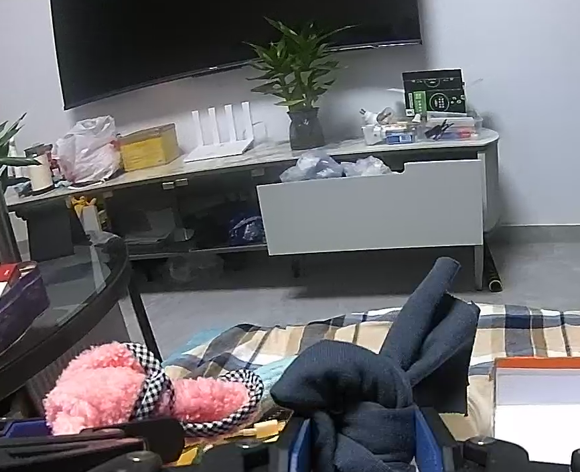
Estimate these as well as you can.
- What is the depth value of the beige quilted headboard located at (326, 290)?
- not visible
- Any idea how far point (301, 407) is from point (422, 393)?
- 4.3 centimetres
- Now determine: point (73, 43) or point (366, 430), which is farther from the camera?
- point (73, 43)
